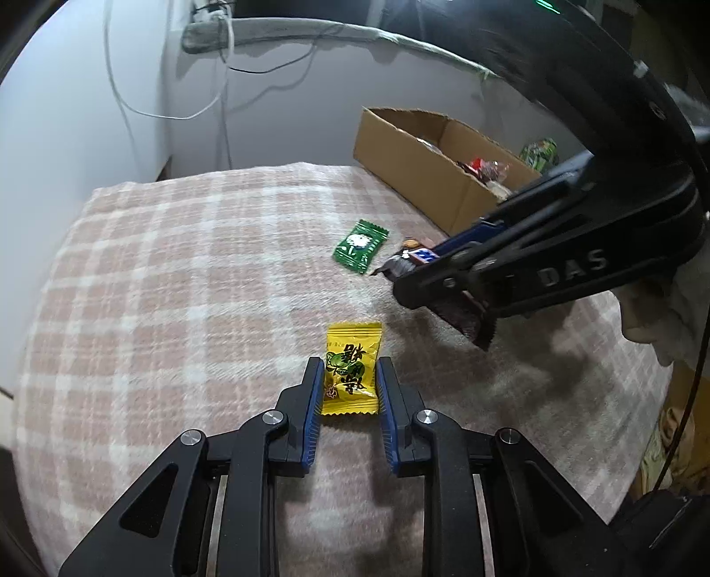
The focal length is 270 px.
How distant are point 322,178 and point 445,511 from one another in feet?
0.85

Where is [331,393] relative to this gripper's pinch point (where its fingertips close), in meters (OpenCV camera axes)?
(-0.008, 0.008, -0.016)

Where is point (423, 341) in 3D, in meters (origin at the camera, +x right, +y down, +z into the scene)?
(0.044, 0.028, 0.156)

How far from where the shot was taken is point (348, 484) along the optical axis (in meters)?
0.10

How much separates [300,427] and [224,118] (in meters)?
0.67

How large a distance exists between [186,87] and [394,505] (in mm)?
726

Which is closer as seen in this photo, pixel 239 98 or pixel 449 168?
pixel 449 168

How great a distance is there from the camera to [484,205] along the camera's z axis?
0.586 ft

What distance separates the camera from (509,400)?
0.14 metres

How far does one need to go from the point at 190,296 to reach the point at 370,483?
140mm

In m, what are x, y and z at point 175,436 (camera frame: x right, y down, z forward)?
(-0.081, 0.066, 0.095)

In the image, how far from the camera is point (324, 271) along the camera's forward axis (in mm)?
176

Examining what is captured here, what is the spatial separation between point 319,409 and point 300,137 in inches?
26.12

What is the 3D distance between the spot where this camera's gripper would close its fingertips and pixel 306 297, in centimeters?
5.2

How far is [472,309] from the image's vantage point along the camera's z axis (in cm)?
13.1

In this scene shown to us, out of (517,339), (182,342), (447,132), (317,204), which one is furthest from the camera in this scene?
(447,132)

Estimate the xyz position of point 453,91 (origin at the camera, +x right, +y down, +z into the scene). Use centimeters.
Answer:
(28.5, -55.8, 55.4)

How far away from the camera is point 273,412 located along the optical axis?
0.08 metres

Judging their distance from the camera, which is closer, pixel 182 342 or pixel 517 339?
pixel 182 342

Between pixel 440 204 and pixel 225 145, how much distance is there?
574 millimetres

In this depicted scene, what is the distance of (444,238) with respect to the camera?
0.22 m

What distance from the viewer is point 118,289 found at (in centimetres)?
13.3

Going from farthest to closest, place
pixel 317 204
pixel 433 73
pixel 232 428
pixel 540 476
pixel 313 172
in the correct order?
pixel 433 73, pixel 313 172, pixel 317 204, pixel 232 428, pixel 540 476

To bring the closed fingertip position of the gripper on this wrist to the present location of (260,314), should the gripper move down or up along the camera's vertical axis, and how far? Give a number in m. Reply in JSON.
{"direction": "up", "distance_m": 0.024}

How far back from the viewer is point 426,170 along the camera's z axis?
209mm

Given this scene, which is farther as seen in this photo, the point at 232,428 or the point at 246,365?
the point at 246,365

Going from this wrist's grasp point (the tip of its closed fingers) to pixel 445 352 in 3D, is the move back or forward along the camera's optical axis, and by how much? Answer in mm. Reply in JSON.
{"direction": "forward", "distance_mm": 23}
